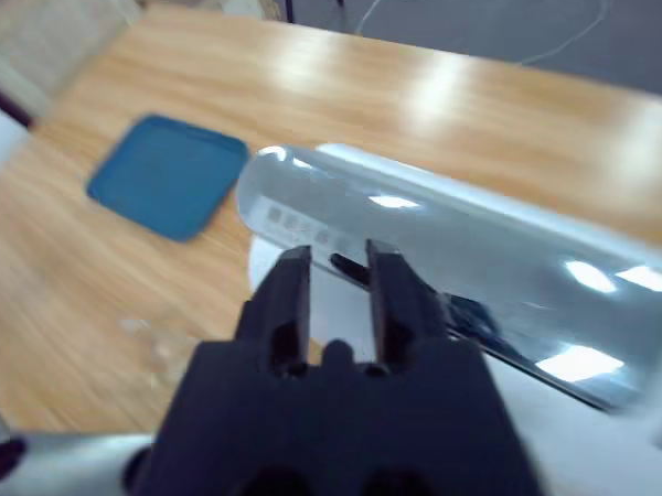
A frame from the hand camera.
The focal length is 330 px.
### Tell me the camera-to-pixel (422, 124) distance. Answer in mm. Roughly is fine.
426 millimetres

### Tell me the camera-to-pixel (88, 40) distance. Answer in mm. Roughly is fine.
839 millimetres

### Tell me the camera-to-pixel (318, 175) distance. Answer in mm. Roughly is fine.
144 millimetres

